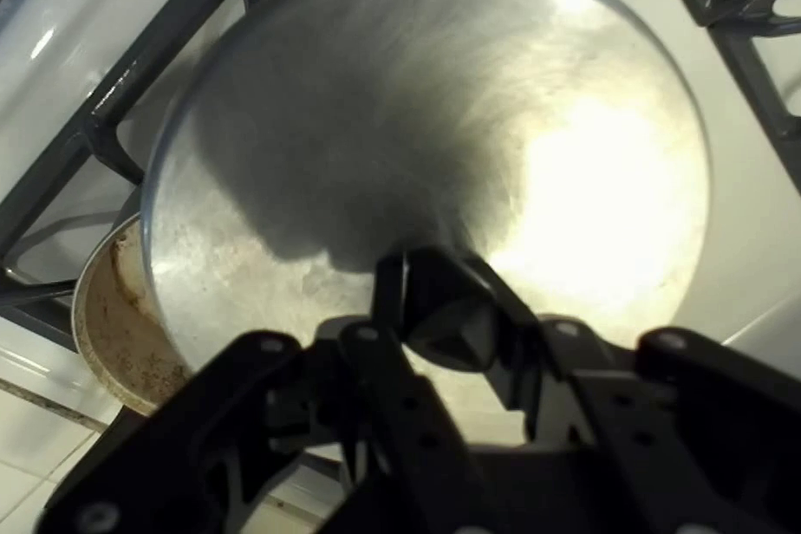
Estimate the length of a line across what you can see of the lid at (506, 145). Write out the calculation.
Actual span ≈ 14.0 cm
Opposite edges: (152, 164), (703, 136)
Span in the image = √((703 − 152)² + (164 − 136)²) = 552 px
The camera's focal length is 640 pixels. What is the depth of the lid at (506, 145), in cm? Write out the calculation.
Depth = focal length × actual span ÷ span in the image = 640 × 14.0 ÷ 552 = 16.2 cm
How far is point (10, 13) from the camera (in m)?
0.302
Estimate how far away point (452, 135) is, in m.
0.158
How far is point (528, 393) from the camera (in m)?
0.138
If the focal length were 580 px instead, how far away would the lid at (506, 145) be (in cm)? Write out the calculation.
Depth = focal length × actual span ÷ span in the image = 580 × 14.0 ÷ 552 = 14.7 cm
